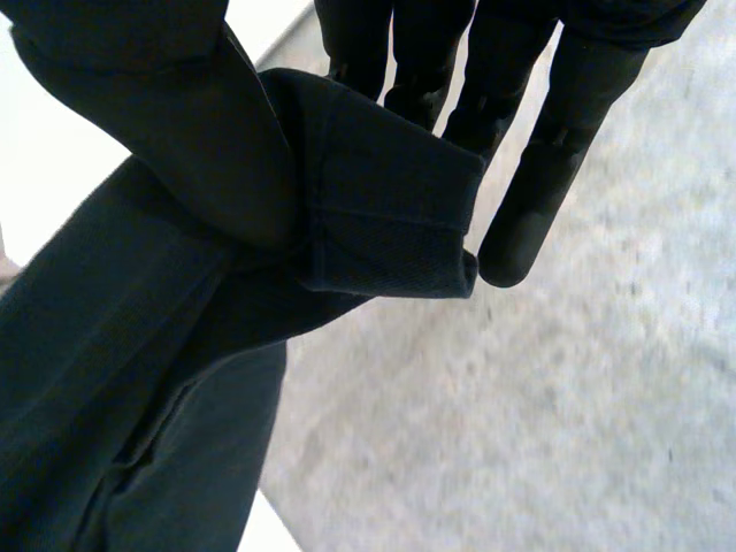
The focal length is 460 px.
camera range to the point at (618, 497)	53 centimetres
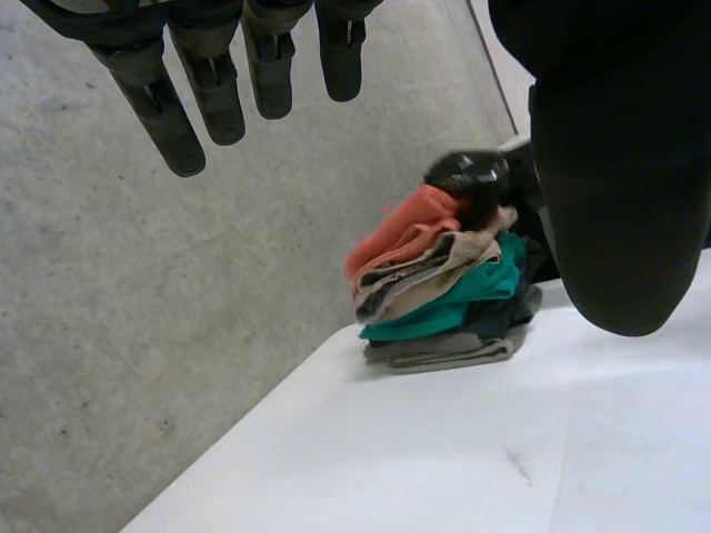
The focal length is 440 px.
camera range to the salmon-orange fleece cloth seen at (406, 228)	55 centimetres
